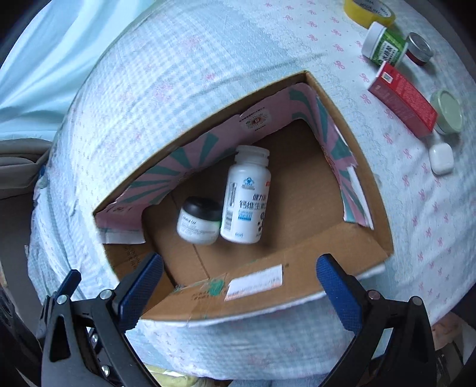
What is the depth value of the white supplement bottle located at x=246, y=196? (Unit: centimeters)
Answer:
18.4 centimeters
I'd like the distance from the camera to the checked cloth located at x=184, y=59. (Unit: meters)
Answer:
0.225 meters
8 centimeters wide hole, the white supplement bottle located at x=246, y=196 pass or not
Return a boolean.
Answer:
True
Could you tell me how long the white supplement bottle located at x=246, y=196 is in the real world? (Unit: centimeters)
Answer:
10.4 centimeters
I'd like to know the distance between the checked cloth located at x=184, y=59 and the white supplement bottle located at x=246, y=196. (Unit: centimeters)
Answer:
25.5 centimeters
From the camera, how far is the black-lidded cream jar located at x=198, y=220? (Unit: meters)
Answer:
0.200 meters
